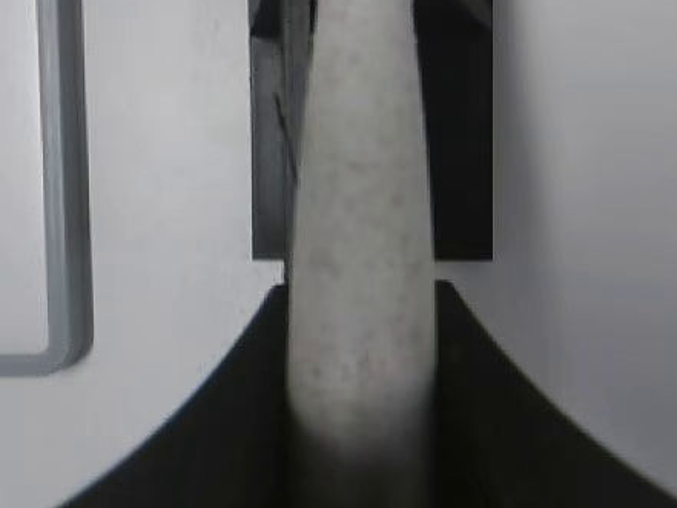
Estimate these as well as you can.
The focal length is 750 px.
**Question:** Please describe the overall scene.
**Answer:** A long, pale grey, speckled object extends vertically through the middle of the view, in front of dark shapes. Behind it is a plain, light-coloured surface, with a grey strip that bends at a rounded corner on the left. The lower part of the image is blurred.

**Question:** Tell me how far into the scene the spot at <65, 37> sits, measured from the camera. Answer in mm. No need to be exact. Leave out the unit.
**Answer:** 239

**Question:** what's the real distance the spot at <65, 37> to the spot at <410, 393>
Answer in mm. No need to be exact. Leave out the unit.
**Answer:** 199

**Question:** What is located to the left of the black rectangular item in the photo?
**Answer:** A grey strip with a rounded corner

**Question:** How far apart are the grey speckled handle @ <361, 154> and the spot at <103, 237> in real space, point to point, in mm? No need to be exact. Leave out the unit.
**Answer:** 183

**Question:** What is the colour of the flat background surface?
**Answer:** The background surface is white to pale grey.

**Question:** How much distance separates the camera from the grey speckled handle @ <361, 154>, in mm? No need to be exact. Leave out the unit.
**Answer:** 89

